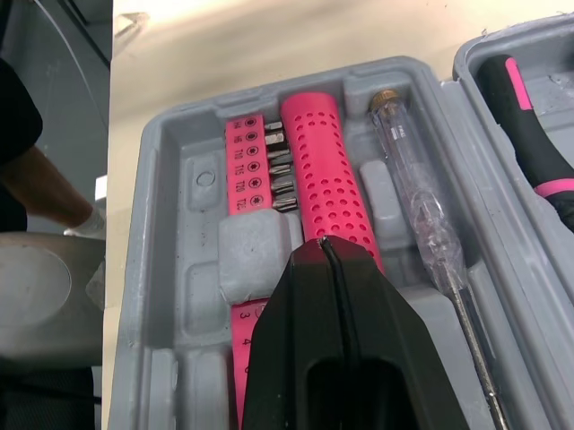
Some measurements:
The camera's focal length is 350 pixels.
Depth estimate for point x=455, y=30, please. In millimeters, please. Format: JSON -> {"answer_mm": 168}
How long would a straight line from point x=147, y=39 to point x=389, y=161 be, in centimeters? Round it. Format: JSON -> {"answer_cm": 18}
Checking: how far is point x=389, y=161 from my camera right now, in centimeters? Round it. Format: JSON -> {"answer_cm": 13}
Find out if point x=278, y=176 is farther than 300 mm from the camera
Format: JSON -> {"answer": false}
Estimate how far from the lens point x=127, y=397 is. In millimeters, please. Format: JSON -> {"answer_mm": 99}
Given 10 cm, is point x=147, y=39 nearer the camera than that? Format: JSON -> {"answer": false}
